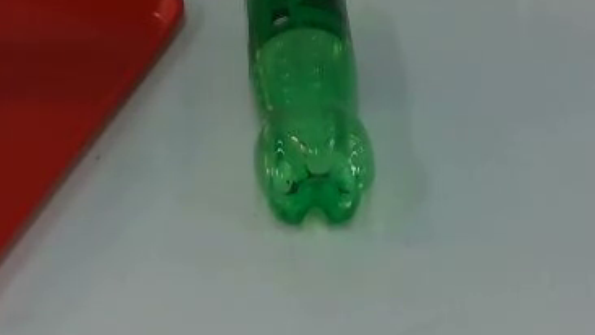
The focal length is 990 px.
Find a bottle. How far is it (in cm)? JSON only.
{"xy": [316, 165], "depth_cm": 47.8}
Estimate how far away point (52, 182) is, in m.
0.532
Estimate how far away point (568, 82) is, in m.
0.578
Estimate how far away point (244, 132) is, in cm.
56.2
